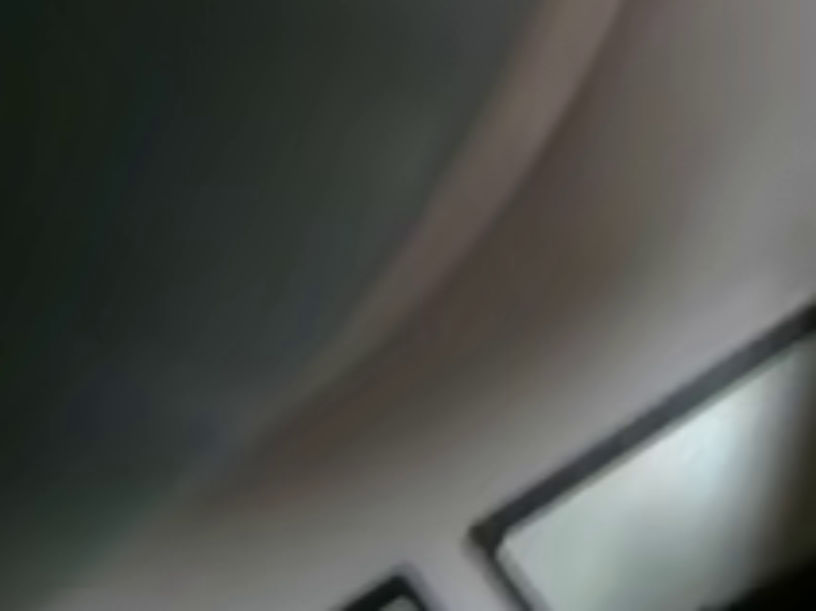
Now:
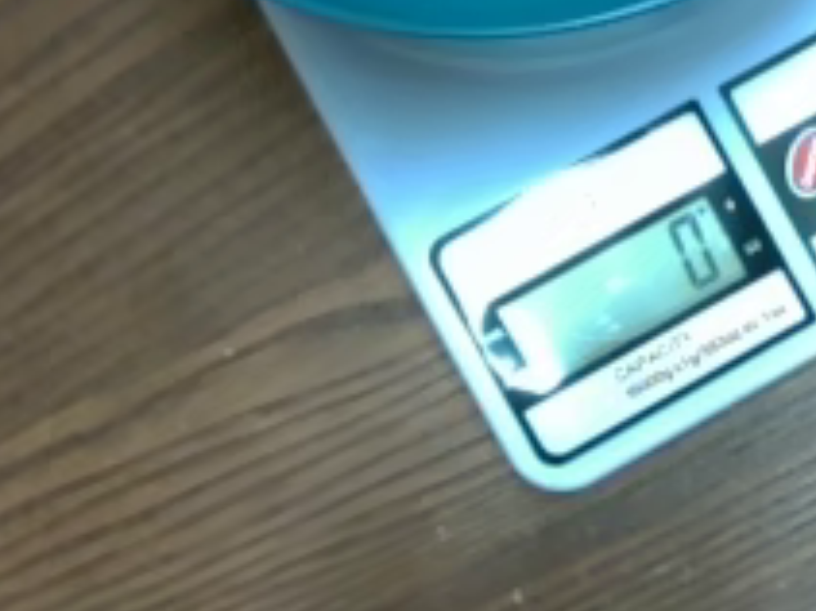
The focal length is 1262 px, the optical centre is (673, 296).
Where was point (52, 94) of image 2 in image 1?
out of view
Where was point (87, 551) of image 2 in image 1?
out of view
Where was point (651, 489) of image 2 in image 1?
out of view
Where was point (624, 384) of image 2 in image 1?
out of view
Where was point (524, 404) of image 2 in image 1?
out of view
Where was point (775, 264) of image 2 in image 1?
out of view
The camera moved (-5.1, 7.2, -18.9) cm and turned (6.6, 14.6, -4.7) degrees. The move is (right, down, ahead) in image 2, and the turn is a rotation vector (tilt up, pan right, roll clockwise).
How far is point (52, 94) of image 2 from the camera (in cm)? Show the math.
Match in image 1: out of view, so can't triangulate
Depth by eye ≈ 29.7 cm
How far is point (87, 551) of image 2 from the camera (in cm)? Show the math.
Match in image 1: out of view, so can't triangulate
Depth by eye ≈ 28.5 cm
